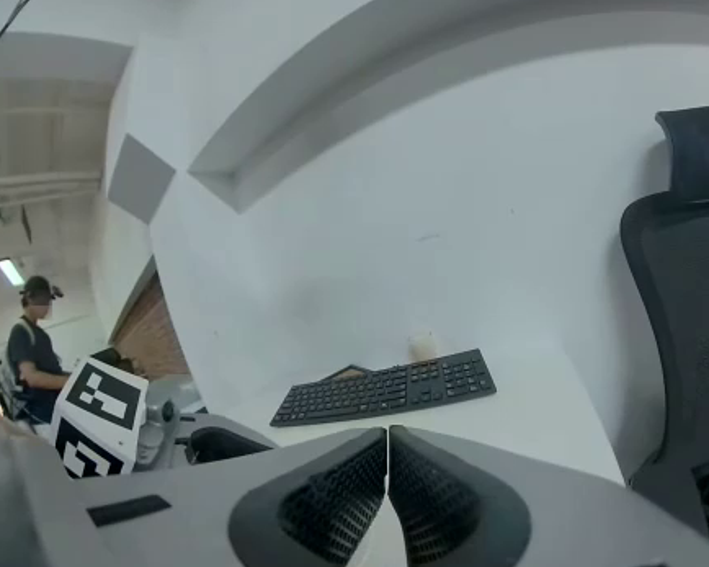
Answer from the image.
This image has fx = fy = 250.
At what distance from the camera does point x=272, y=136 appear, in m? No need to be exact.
0.67 m
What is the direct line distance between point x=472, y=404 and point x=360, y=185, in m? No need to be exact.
0.51 m
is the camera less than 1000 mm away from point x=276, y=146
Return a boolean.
True
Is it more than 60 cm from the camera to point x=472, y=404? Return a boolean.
False
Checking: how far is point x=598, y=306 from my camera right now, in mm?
342 mm
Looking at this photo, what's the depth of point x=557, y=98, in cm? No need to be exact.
31 cm
